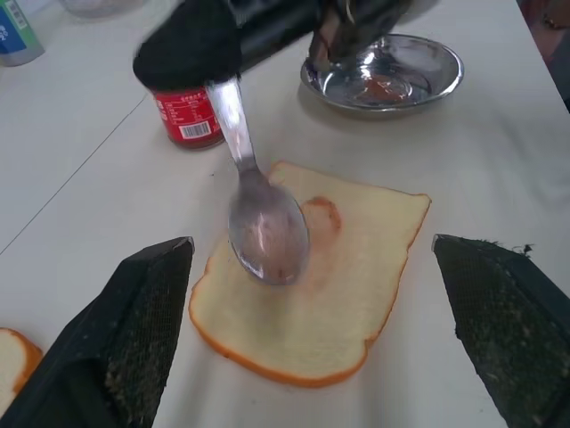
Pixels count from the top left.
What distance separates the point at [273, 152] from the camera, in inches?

11.3 inches.

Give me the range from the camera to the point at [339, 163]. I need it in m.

0.267 meters, roughly.

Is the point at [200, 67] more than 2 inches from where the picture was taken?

yes

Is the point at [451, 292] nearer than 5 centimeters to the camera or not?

no

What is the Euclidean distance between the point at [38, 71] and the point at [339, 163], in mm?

About 442 millimeters.

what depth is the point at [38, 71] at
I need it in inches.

Somewhere near 18.1 inches.

